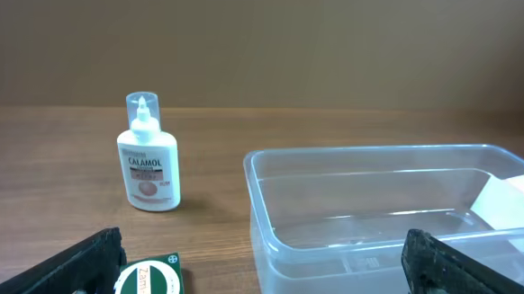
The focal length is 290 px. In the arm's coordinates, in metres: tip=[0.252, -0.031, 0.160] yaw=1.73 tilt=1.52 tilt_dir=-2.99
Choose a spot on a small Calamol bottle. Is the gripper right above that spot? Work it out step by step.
Small Calamol bottle: at (147, 165)
Where the gripper would land: below the image
Error right in the image: about -0.113 m
Error up in the image: about 0.188 m
Image right, in the arm's axes = (cos(yaw), sin(yaw)) = (cos(1.73), sin(1.73)) = (-0.159, 0.987)
Image up, in the arm's axes = (-sin(yaw), cos(yaw)) = (-0.987, -0.159)
Move = error right * image right + error up * image up = -0.113 * (-0.159, 0.987) + 0.188 * (-0.987, -0.159) = (-0.168, -0.141) m
New position = tip + move = (0.252, -0.031) + (-0.168, -0.141) = (0.084, -0.172) m
Length of the move = sqrt((-0.168)^2 + (-0.141)^2) = 0.219 m
Lined up (within 0.02 m)? 0.219 >= 0.02, so no
